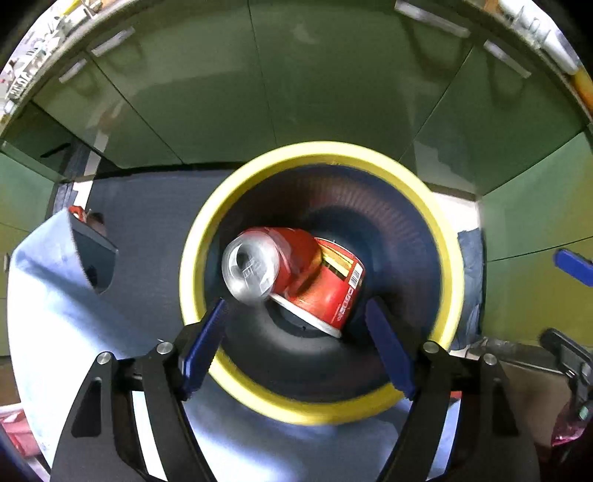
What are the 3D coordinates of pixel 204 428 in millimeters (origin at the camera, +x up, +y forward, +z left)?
(-475, 414, 233)

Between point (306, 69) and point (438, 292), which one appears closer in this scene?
point (438, 292)

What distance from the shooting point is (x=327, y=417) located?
13.2 centimetres

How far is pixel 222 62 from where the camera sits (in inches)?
14.05

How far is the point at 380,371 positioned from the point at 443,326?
0.07 m

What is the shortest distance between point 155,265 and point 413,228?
3.206 ft

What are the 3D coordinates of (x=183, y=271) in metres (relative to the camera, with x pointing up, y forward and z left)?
(-0.022, 0.175, 0.092)

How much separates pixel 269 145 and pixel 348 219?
1.851ft

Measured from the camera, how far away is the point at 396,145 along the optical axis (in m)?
0.61

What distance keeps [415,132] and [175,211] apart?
964 mm

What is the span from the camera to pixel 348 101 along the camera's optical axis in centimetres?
46.5

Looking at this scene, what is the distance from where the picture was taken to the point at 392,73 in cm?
34.6

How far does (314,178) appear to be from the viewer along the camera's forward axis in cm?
22.0

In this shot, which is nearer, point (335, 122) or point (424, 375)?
point (424, 375)

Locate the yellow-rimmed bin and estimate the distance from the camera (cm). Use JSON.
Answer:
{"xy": [192, 259], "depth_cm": 17.6}

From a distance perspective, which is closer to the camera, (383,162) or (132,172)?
(383,162)

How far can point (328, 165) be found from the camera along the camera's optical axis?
20.6 centimetres

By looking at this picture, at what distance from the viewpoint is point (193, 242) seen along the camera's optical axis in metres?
0.18
